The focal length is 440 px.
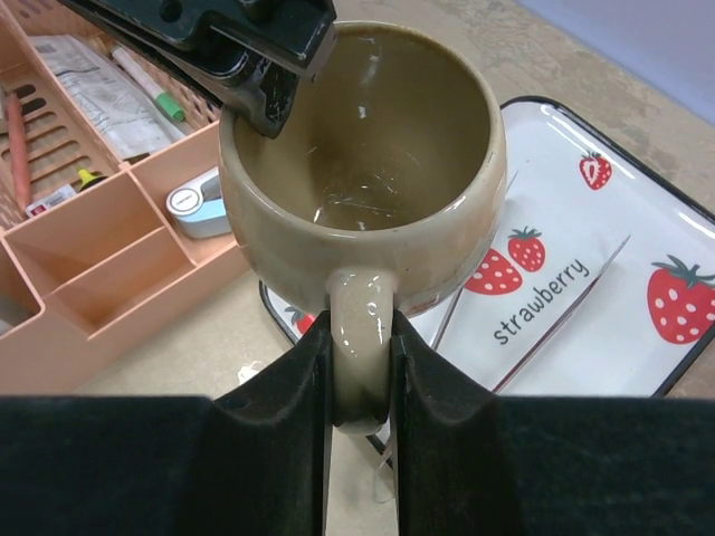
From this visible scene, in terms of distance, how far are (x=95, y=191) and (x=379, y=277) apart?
9.37 inches

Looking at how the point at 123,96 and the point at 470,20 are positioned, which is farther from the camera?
the point at 470,20

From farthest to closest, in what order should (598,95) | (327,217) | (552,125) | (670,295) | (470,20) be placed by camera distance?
(470,20), (598,95), (552,125), (670,295), (327,217)

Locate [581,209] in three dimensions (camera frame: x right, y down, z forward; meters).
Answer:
(0.196, -0.058, 0.395)

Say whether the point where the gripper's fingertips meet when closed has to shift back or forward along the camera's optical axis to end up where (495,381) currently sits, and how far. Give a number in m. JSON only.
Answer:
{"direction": "forward", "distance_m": 0.167}

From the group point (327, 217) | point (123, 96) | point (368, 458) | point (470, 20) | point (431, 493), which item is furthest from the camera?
point (470, 20)

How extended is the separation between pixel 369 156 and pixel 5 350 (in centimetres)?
22.0

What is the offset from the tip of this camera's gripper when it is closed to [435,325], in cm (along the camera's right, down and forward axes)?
(5.5, 2.3, 18.5)

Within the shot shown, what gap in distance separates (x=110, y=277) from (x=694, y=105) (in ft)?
1.96

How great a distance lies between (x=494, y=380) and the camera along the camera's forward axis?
317 mm

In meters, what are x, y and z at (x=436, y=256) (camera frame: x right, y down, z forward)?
(0.020, -0.005, 0.124)

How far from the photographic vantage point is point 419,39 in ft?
0.48

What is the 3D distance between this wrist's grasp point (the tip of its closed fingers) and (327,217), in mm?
56

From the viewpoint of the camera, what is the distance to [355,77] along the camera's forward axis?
0.16 meters

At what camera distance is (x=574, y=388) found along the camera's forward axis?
0.32m

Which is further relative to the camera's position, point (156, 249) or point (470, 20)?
point (470, 20)

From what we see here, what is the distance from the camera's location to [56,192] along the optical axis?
350 mm

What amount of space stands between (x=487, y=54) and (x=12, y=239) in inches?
19.00

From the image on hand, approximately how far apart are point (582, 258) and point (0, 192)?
47.7 cm

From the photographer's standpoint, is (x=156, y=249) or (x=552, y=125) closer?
(x=156, y=249)

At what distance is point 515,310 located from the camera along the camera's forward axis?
13.54 inches

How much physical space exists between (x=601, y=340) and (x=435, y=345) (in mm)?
131

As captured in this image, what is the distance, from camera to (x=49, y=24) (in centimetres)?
41.5

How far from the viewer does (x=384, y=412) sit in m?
0.12

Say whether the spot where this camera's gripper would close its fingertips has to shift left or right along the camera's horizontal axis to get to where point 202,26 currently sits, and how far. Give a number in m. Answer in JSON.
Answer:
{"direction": "left", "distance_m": 0.028}

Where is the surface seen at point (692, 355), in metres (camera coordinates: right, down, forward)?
(0.242, 0.060, 0.320)

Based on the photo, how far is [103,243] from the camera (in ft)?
1.01
